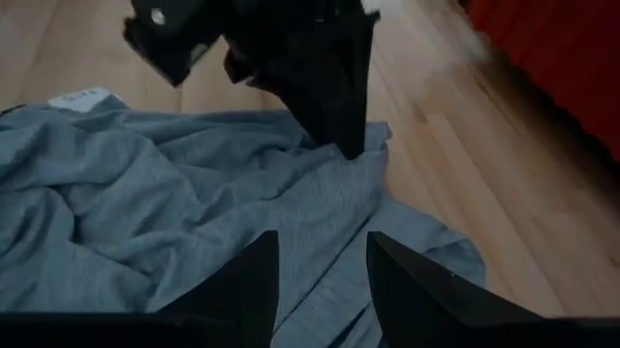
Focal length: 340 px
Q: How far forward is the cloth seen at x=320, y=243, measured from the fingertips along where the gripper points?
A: around 0.080 m
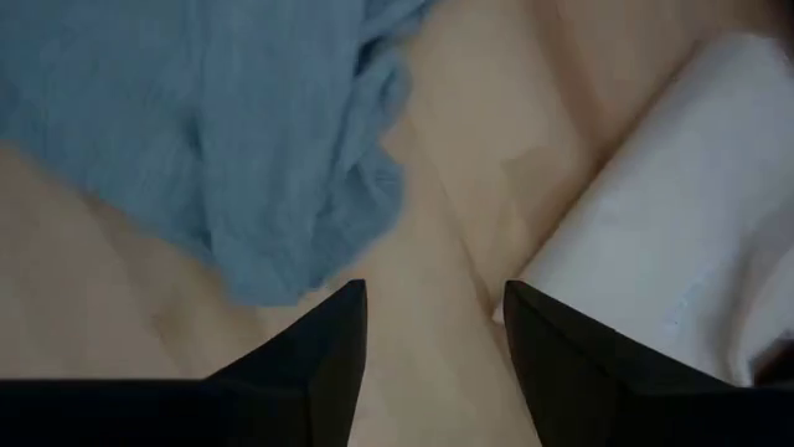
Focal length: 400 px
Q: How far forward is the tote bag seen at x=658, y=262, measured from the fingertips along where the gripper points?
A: around 0.147 m
